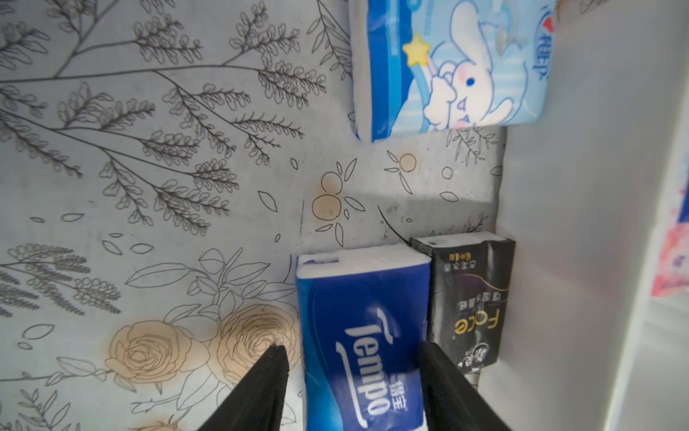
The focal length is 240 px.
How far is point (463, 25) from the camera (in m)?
0.077
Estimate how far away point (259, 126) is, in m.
0.092
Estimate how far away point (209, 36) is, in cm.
8.3
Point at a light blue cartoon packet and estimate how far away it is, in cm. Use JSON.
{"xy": [453, 61], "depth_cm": 7.9}
